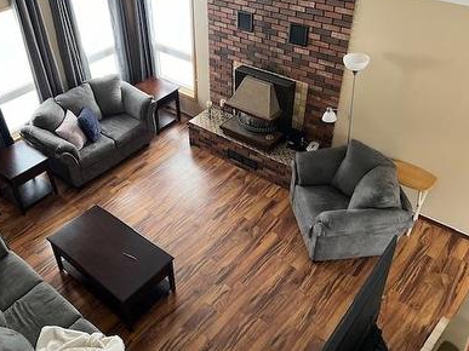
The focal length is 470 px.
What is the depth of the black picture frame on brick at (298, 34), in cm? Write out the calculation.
Edges: (298, 23), (298, 45)
Physical span ≈ 24.5 cm
Span in the image = 45 − 23 = 22 px
Distance from the camera = focal length × physical span ÷ span in the image = 470 × 24.5 ÷ 22 = 523.4 cm
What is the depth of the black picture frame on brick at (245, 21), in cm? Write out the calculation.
Edges: (245, 11), (245, 31)
Physical span ≈ 23.4 cm
Span in the image = 31 − 11 = 20 px
Distance from the camera = focal length × physical span ÷ span in the image = 470 × 23.4 ÷ 20 = 549.9 cm
